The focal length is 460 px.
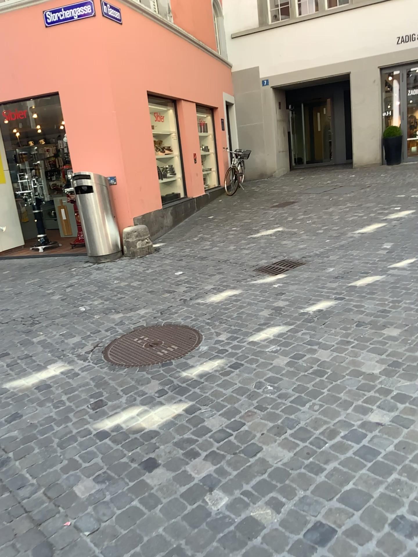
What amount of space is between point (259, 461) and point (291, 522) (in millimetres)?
370

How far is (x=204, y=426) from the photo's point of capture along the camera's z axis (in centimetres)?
238

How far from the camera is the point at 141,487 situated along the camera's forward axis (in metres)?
2.00

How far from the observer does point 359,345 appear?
2971 mm

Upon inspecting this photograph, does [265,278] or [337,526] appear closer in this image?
[337,526]

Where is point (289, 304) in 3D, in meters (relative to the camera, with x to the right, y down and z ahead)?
(0.68, 0.24, 3.94)

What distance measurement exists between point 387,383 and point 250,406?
75cm

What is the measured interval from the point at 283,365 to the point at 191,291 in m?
2.00

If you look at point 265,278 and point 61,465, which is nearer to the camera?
point 61,465

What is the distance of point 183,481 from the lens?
2.00m

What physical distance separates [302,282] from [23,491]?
10.1 feet

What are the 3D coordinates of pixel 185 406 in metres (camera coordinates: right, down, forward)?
(-0.14, 0.73, 2.59)

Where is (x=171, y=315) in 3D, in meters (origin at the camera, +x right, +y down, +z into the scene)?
(-0.33, 0.34, 4.10)

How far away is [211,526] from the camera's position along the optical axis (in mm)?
1734

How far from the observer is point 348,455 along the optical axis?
2.00 metres

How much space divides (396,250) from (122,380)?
132 inches

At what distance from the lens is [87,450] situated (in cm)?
231

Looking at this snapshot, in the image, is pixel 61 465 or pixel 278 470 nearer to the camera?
pixel 278 470

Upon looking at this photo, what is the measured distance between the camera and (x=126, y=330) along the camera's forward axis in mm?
3873

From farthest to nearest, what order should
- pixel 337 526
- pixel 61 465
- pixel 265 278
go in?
pixel 265 278
pixel 61 465
pixel 337 526

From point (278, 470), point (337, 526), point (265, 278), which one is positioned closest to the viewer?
point (337, 526)

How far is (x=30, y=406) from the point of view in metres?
2.83

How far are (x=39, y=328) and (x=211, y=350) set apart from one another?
6.04 feet
